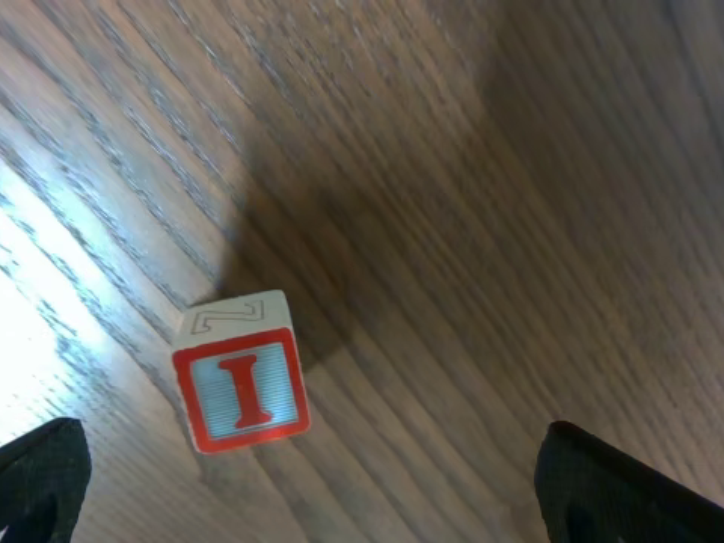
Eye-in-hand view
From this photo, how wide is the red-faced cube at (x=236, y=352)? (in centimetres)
Somewhere near 2.9 centimetres.
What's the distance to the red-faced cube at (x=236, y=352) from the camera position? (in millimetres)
119 millimetres.
